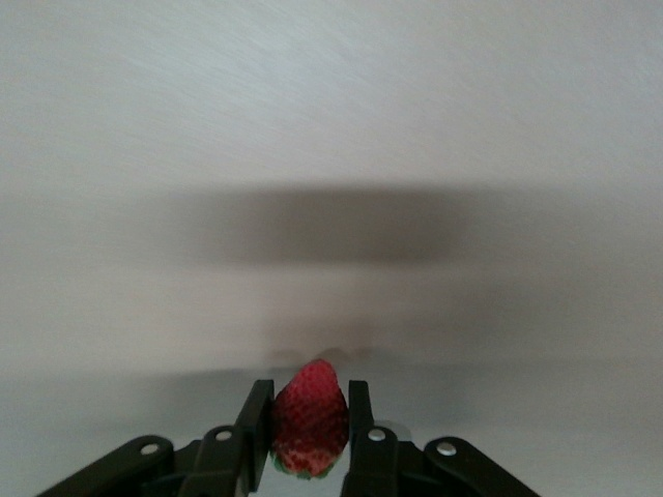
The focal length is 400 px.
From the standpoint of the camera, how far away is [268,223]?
14.9 cm

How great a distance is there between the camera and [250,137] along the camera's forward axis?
141 millimetres

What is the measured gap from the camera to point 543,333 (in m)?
0.163

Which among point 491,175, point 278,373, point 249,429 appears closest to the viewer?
point 249,429

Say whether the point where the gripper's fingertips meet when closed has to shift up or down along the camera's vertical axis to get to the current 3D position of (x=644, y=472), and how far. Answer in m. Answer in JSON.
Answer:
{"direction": "down", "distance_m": 0.038}

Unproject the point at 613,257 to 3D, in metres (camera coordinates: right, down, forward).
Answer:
(0.108, 0.002, 0.154)

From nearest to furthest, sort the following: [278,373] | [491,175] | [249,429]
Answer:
[249,429] → [491,175] → [278,373]

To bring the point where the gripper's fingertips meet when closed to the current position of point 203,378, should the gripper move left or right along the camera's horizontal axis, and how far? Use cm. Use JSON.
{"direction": "left", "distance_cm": 4.4}

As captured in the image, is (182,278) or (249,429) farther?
(182,278)

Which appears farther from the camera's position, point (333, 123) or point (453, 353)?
point (453, 353)

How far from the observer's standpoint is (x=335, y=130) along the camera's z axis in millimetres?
141

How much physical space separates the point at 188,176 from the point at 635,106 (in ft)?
0.524

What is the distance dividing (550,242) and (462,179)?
1.70 inches

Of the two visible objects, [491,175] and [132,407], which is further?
[132,407]

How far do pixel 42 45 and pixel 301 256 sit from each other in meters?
0.112

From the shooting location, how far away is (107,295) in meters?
0.156

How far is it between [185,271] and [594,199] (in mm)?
156

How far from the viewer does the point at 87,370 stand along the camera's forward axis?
0.542ft

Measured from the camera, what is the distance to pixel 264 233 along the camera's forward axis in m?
0.150

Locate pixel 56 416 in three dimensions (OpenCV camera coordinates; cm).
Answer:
(-12.0, 7.0, 17.1)

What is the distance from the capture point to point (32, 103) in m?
0.137

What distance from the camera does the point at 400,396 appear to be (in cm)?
17.0

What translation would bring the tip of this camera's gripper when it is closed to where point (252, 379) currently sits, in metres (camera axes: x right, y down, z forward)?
(-0.024, -0.009, 0.003)

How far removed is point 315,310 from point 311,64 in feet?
0.293

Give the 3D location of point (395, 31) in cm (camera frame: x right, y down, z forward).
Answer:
(2.0, -7.4, 13.2)

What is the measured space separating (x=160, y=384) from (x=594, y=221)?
18.5 cm

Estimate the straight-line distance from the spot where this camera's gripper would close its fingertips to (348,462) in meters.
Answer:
0.036
